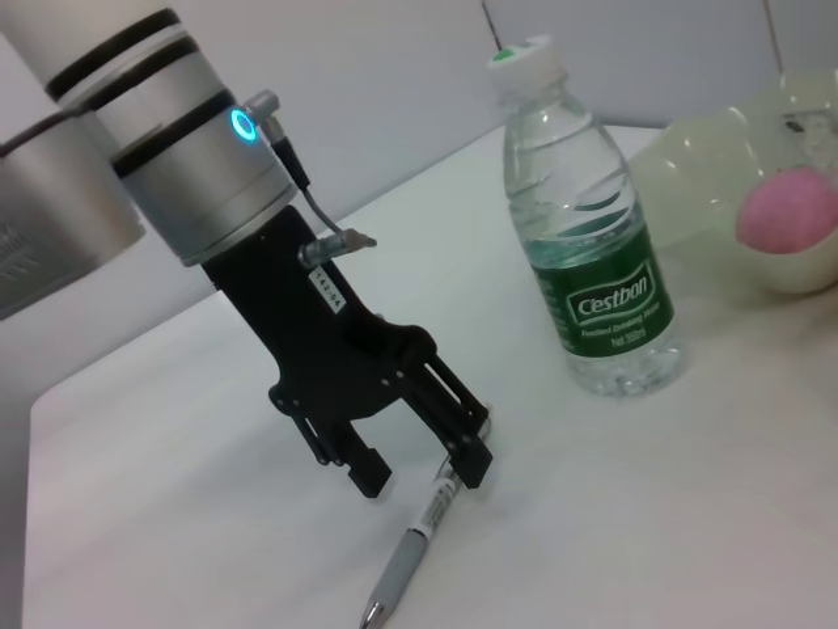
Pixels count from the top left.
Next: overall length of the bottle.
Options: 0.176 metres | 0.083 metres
0.176 metres
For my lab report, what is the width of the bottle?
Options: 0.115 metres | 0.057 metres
0.057 metres
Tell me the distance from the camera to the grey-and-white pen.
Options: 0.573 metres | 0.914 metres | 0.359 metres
0.359 metres
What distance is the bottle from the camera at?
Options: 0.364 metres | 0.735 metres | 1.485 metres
0.364 metres
